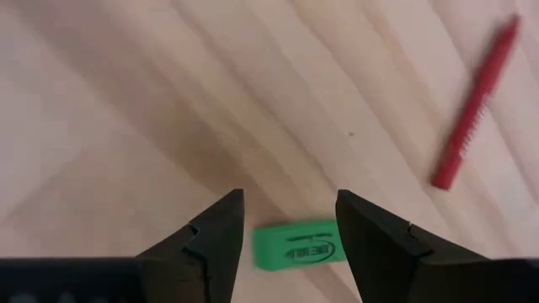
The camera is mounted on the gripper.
Prompt: After a vertical flip of this frame, where would the red crayon appear: left or right?
Response: right

Prompt: If a person has spotted the red crayon, is looking rightward in the picture the right advice for finding the green eraser?
Response: no

